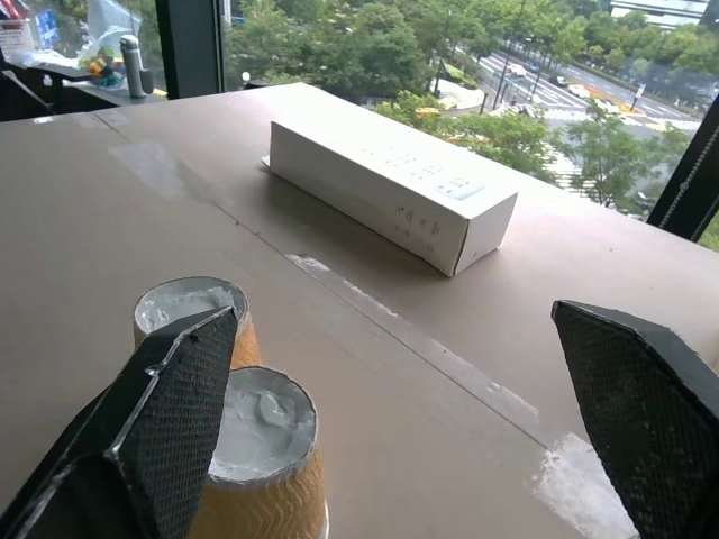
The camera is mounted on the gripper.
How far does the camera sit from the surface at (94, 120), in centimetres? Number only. 63.1
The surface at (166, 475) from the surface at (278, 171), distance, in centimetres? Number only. 48.7
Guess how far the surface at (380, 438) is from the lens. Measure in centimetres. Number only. 26.5
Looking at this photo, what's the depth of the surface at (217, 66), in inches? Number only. 49.6
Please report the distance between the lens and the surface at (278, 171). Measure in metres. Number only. 0.527
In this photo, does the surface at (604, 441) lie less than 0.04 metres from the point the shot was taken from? no
